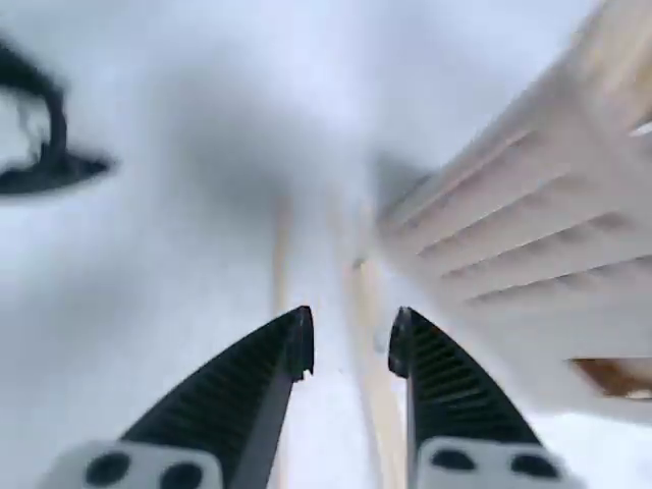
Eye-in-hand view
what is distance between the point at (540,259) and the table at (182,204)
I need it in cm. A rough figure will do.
~16 cm.
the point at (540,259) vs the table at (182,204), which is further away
The table at (182,204).
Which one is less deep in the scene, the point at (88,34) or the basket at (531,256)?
The basket at (531,256).
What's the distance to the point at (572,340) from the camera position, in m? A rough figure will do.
~0.19 m.
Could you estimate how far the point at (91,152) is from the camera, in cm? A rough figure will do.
~22 cm.
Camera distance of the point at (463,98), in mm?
~285 mm.
